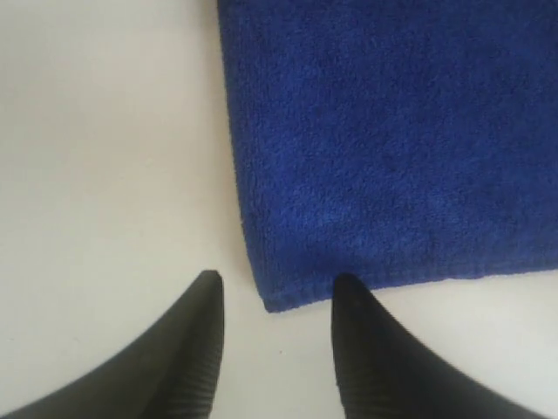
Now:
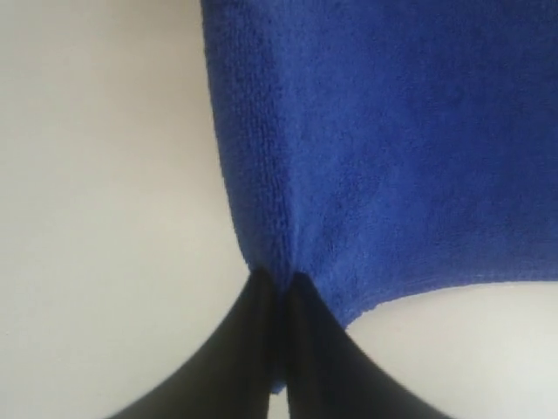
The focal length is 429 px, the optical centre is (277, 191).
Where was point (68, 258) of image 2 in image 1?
out of view
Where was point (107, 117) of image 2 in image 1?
out of view
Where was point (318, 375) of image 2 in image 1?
on the gripper
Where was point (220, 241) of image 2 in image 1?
[16, 245]
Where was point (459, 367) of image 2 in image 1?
hidden
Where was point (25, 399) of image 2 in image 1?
out of view
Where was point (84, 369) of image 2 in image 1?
out of view
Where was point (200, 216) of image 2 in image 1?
out of view
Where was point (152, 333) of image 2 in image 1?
out of view
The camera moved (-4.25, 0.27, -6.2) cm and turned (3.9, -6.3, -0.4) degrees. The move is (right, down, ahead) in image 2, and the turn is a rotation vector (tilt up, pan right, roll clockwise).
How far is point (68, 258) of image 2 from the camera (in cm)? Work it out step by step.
Same point in image 1: out of view, so can't triangulate
Estimated depth ≈ 21.4 cm
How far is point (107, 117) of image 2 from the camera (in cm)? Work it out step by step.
Same point in image 1: out of view, so can't triangulate
Estimated depth ≈ 21.1 cm
